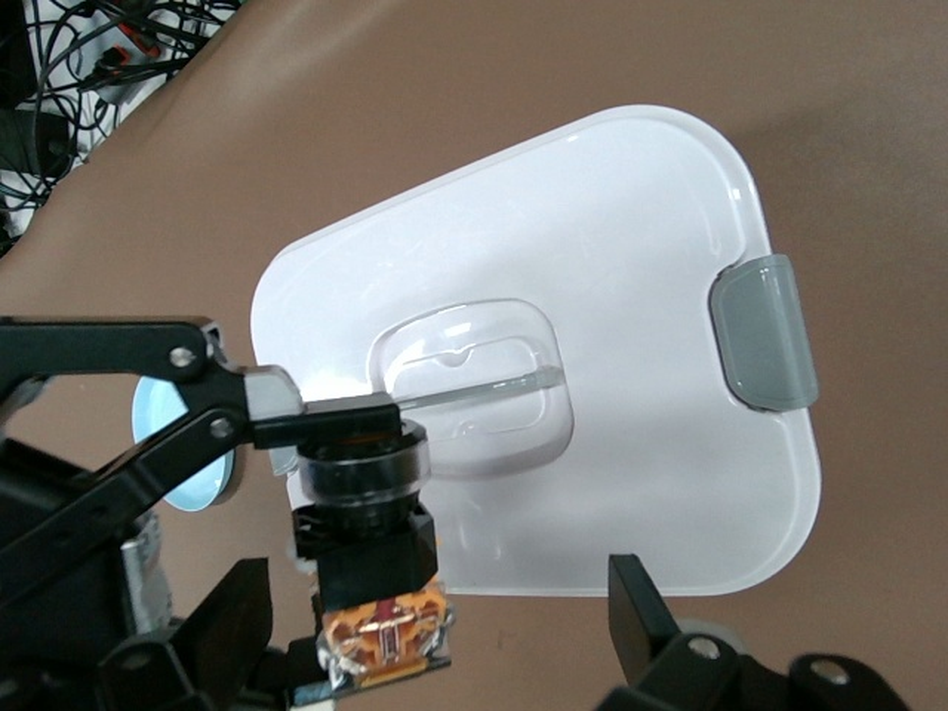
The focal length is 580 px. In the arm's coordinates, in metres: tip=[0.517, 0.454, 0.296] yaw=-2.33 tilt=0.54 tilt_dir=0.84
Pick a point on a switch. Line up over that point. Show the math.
Switch: pixel (387, 634)
Going straight down, the gripper lands at: (439, 566)
Gap right in the image: about -0.002 m
Gap up in the image: about -0.008 m
Image right, in the arm's axes = (cos(yaw), sin(yaw)) = (cos(-2.33), sin(-2.33)) = (-0.688, -0.725)
Image up, in the arm's axes = (-sin(yaw), cos(yaw)) = (0.725, -0.688)
Move = gap right * image right + gap up * image up = -0.002 * (-0.688, -0.725) + (-0.008) * (0.725, -0.688) = (-0.004, 0.007) m
New position = tip + move = (0.517, 0.454) + (-0.004, 0.007) = (0.513, 0.461) m
Distance to move = sqrt((-0.004)^2 + 0.007^2) = 0.008 m
Lined up already (within 0.02 m)? 0.008 < 0.02, so yes
